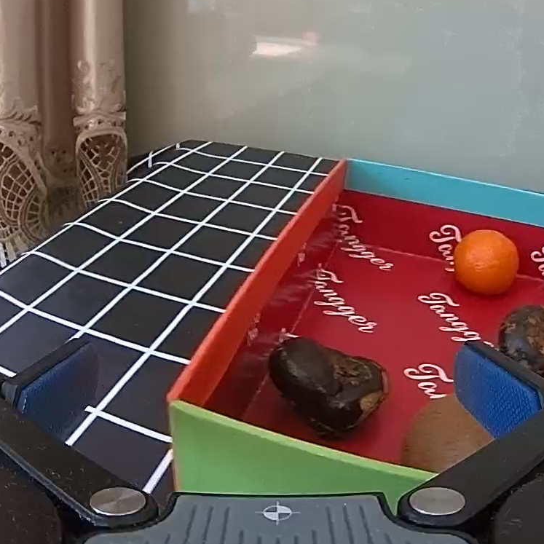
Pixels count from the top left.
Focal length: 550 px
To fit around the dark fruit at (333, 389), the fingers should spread 41 mm.
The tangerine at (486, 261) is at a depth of 283 mm.
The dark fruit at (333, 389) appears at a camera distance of 181 mm.
